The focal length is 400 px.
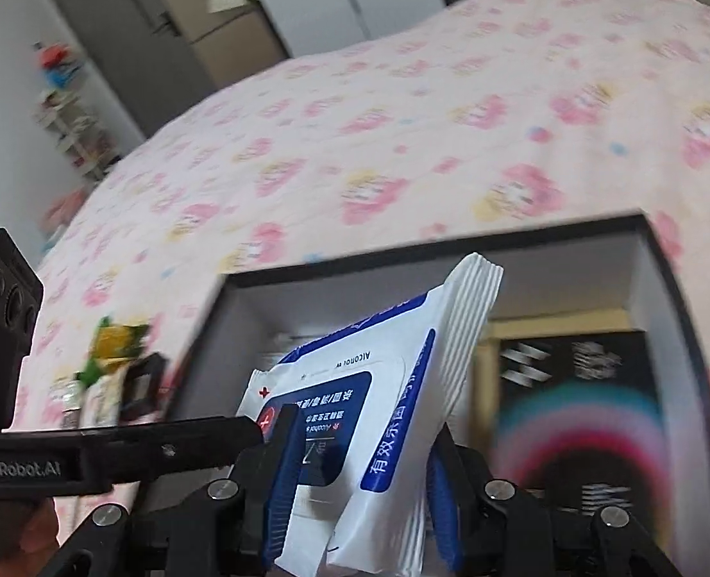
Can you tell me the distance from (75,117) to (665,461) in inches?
118.66

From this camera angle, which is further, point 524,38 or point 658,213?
point 524,38

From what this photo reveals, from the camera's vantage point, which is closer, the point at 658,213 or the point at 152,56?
the point at 658,213

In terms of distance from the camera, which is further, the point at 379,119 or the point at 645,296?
the point at 379,119

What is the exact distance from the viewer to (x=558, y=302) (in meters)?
0.24

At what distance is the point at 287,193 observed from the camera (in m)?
0.54

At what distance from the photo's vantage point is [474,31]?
0.72m

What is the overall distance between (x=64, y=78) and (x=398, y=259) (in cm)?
300.1

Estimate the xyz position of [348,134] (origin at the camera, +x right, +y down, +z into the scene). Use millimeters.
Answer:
(-11, -246, 596)

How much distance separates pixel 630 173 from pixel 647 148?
0.04 m

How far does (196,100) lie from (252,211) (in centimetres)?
240.9

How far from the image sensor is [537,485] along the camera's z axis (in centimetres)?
17.2

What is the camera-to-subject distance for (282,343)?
32.6 cm

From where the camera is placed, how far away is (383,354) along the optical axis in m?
0.12

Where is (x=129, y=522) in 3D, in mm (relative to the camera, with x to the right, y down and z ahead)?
(-47, 48, 62)

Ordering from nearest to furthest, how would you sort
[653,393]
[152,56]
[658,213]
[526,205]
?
[653,393] → [658,213] → [526,205] → [152,56]

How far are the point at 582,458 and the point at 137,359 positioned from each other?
454 millimetres

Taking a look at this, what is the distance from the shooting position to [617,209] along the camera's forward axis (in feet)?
0.96

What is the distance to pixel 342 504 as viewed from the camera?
0.323ft

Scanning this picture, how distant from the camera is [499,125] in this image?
453 millimetres

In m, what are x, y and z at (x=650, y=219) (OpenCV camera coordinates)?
(0.249, -0.063, 0.262)

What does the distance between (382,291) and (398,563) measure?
0.19m

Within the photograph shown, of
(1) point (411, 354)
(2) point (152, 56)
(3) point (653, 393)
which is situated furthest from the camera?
(2) point (152, 56)
